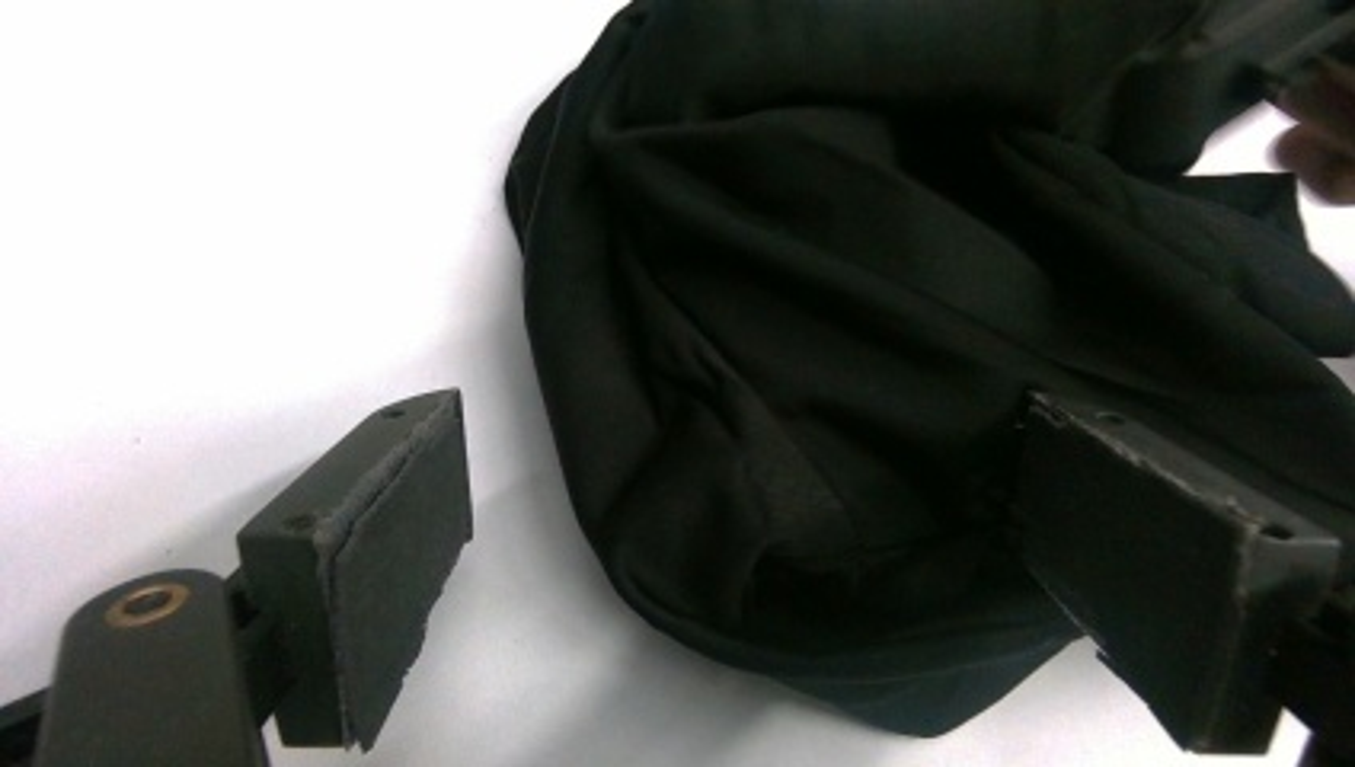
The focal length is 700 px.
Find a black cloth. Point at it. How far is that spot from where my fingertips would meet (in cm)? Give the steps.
Where the fingertips would meet: pixel (736, 429), depth ≈ 11.4 cm
Black cloth: pixel (838, 254), depth ≈ 9.7 cm
Forward = object depth - fingertip depth = 9.7 - 11.4 = -1.7 cm
Right of the fingertips ≈ 1.3 cm
Down from the fingertips ≈ -2.6 cm
Total distance = sqrt(forward^2 + right^2 + down^2) = sqrt((-1.7)^2 + 1.3^2 + (-2.6)^2) = 3.4 cm
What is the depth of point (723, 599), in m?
0.086
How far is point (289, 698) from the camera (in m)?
0.060
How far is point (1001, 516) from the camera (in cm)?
8.8
